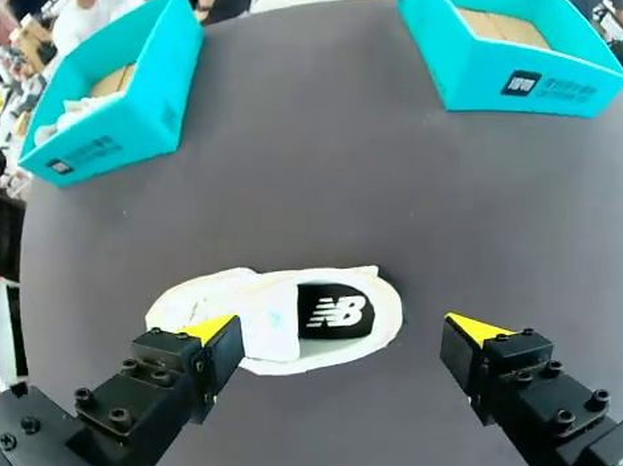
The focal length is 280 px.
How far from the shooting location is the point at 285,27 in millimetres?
423

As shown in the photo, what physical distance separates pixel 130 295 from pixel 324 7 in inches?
24.60

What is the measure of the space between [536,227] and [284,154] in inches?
14.16

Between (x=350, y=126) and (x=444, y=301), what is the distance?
0.836ft

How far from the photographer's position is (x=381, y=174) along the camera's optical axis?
334mm

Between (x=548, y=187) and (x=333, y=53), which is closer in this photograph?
(x=548, y=187)

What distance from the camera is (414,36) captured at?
37.4cm

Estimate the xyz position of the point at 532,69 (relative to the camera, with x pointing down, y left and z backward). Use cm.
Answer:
(-21.1, -28.0, -22.9)

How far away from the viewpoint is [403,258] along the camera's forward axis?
0.31m

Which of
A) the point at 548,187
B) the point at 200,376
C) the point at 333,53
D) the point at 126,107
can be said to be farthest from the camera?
the point at 333,53

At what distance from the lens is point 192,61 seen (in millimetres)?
415

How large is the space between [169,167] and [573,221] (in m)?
0.62

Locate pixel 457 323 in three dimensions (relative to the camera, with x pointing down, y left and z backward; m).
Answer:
(0.037, -0.057, -0.096)

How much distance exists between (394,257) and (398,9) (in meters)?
0.49

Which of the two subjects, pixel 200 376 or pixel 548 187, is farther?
pixel 548 187

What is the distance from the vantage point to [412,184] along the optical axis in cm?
32.5

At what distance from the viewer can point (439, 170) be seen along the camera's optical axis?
1.063ft

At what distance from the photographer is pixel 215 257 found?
0.34 m

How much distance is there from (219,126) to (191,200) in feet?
0.39

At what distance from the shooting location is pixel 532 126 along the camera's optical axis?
317mm

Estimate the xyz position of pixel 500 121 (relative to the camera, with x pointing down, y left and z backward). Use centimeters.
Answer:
(-16.8, -28.2, -32.6)

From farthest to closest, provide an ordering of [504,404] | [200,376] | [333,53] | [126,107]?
[333,53] → [126,107] → [200,376] → [504,404]
